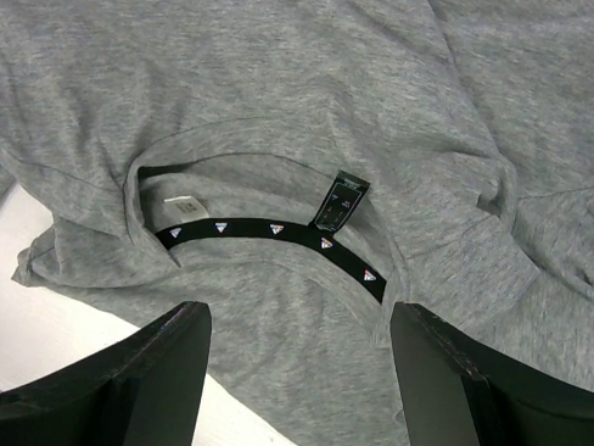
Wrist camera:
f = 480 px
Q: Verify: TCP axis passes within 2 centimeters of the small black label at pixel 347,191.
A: no
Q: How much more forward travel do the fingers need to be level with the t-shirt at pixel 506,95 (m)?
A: 0.134
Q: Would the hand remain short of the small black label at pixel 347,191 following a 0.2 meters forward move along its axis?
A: no
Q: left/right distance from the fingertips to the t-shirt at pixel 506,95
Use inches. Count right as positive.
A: 4.1
